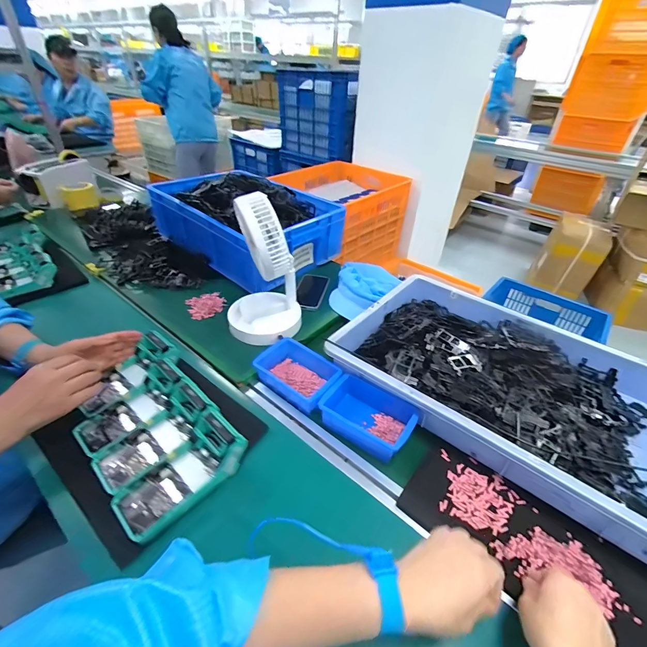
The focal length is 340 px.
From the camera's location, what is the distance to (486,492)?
49.4cm

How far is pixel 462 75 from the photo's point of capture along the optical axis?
1488mm

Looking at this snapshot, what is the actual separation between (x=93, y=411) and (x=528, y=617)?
2.055 ft

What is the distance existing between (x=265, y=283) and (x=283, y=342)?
0.726 feet

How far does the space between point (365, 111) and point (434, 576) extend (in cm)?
167.0

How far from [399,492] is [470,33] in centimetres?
172.8

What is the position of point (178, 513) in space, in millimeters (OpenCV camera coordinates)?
(-186, 245, 439)

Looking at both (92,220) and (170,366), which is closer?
(170,366)

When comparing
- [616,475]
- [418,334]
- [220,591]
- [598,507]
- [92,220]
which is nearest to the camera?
[220,591]

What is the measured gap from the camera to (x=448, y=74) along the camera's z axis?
1.48m

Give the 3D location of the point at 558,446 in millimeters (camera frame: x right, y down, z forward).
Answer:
(346, 181, 503)

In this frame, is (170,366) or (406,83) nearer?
(170,366)

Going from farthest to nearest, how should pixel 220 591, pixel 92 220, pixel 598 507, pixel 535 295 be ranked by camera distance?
pixel 535 295, pixel 92 220, pixel 598 507, pixel 220 591

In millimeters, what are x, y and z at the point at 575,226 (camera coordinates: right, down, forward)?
(1440, -554, 1954)

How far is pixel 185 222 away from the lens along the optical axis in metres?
0.92

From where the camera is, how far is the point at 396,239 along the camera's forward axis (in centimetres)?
161.8

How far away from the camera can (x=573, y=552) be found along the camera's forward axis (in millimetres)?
434

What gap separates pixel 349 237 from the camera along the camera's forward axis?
1.40 metres

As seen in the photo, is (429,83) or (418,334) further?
(429,83)

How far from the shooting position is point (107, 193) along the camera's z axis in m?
1.25

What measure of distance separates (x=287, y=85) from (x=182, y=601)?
1.81 m

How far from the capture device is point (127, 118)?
206.6 cm

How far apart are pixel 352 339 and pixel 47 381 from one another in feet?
1.62
